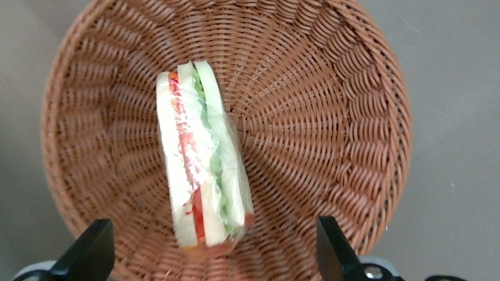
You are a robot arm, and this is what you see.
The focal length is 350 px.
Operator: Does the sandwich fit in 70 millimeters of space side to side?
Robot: yes
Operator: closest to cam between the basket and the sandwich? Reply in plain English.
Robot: I'd say the sandwich.
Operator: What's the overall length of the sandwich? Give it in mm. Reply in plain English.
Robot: Around 148 millimeters, longest side.
